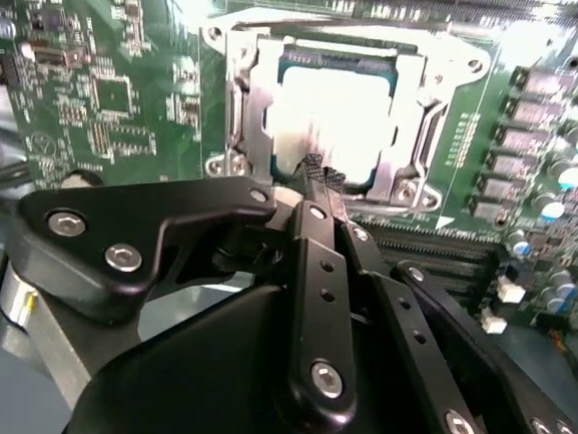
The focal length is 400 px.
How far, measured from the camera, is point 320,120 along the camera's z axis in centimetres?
15.0

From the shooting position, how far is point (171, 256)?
0.10 m

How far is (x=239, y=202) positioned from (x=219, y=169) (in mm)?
79

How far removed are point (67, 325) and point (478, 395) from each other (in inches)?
3.48

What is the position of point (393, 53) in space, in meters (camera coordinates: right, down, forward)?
(0.036, -0.057, 0.138)

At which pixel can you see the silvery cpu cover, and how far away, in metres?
[249,106], 0.153 metres

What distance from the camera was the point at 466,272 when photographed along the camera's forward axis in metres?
0.18

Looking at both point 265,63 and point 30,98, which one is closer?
point 265,63

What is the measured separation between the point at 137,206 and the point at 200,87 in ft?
0.29

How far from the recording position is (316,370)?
0.06m

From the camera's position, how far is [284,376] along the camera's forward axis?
6.2 centimetres

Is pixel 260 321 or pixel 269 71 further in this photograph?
pixel 269 71

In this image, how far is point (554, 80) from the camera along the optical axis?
0.13 metres

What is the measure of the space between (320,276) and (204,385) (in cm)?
3.5

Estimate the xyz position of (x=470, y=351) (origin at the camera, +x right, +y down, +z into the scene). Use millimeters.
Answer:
(44, 33, 97)

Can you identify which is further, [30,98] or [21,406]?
[30,98]

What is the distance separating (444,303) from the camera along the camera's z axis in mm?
110

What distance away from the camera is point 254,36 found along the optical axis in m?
0.14
